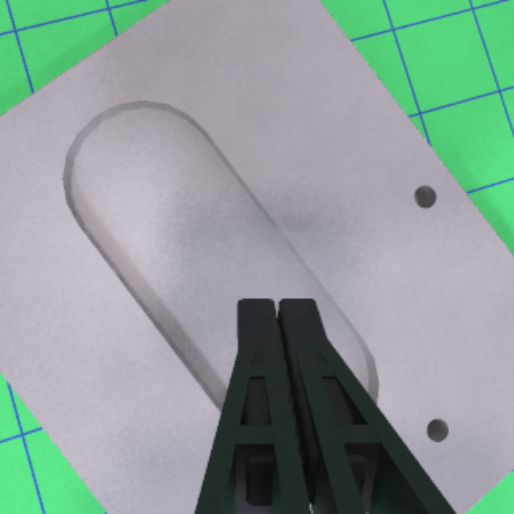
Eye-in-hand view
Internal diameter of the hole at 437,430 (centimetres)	0.6 cm
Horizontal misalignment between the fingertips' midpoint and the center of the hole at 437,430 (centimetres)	5.4 cm
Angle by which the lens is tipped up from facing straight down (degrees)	9°
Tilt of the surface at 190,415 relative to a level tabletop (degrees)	0°
